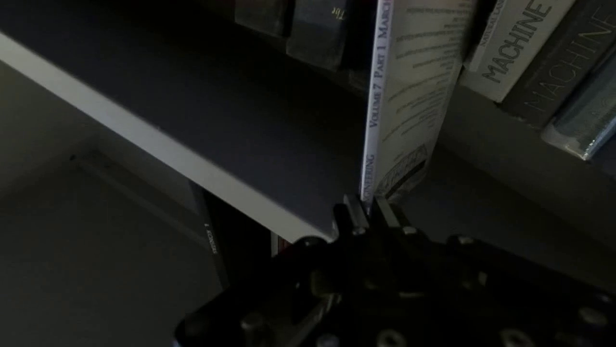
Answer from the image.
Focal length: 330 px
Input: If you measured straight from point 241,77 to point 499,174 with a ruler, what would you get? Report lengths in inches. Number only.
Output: 14.5
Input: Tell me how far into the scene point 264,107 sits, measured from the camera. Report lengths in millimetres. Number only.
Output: 318
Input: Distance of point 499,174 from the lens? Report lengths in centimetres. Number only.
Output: 45.4
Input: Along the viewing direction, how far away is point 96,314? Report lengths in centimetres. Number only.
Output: 55.6
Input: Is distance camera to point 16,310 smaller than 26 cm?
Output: no
